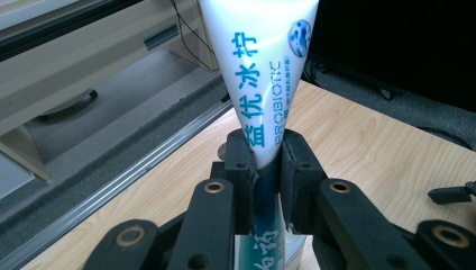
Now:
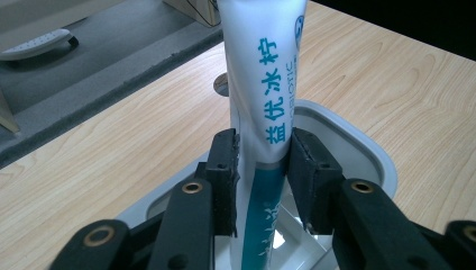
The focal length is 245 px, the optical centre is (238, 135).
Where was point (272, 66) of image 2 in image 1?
moved
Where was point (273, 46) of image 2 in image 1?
moved
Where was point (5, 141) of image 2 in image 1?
[39, 189]
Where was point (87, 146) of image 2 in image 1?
[133, 206]
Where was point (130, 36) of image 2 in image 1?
[142, 85]
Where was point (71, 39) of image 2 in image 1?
[91, 92]
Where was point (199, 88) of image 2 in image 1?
[207, 156]
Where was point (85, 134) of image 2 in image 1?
[131, 196]
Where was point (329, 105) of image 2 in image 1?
hidden
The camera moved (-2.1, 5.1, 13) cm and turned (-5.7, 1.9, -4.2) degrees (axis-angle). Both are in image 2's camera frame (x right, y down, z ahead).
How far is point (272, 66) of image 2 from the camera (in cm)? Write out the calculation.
Same point in image 1: it moved, so can't triangulate
Estimated depth ~ 7.5 cm
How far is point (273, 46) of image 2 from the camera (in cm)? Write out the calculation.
Same point in image 1: it moved, so can't triangulate
Estimated depth ~ 7.2 cm
